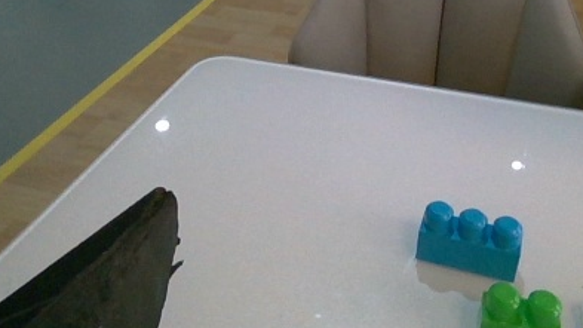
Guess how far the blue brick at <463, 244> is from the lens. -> 546 mm, roughly.
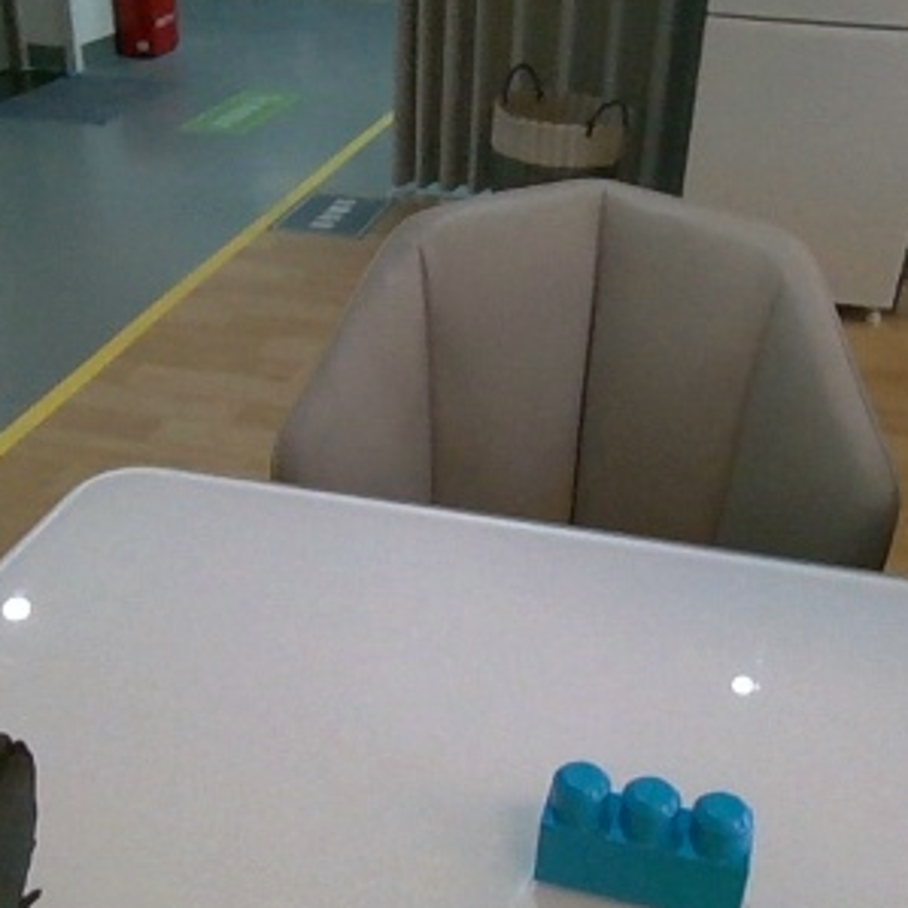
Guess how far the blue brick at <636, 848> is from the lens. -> 545 mm, roughly.
